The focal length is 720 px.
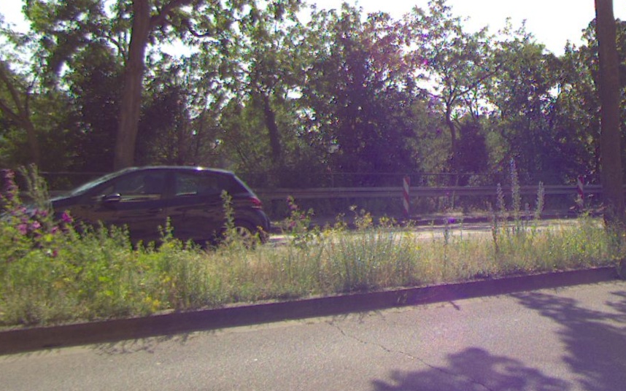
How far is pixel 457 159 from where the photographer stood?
25954 mm

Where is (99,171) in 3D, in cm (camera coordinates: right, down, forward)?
(-578, -69, 2129)

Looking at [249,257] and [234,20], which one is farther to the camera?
[234,20]

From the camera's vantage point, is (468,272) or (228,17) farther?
(228,17)

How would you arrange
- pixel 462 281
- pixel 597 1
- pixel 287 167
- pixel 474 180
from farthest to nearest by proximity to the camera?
1. pixel 474 180
2. pixel 287 167
3. pixel 597 1
4. pixel 462 281

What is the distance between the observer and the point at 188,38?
22.5 meters

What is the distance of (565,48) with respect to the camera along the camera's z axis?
91.8ft

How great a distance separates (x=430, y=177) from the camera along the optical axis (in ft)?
96.2

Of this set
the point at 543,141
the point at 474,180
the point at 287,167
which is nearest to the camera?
the point at 287,167

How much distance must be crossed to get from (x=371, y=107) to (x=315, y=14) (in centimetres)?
451

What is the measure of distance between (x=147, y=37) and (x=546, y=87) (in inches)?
592

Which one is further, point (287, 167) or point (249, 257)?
point (287, 167)

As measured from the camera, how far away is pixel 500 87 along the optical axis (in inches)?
1081

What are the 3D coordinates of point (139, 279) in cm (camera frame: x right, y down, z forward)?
(-163, 78, 742)

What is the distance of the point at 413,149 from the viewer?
97.3 feet

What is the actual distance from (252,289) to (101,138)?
16313mm

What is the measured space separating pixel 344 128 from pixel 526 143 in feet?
24.0

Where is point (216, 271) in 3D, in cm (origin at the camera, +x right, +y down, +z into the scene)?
(-97, 76, 787)

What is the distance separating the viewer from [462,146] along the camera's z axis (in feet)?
88.5

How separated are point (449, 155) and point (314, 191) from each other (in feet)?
26.3

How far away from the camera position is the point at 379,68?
80.6 ft

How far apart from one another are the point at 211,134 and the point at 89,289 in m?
17.3

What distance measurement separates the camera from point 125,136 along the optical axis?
67.3 ft
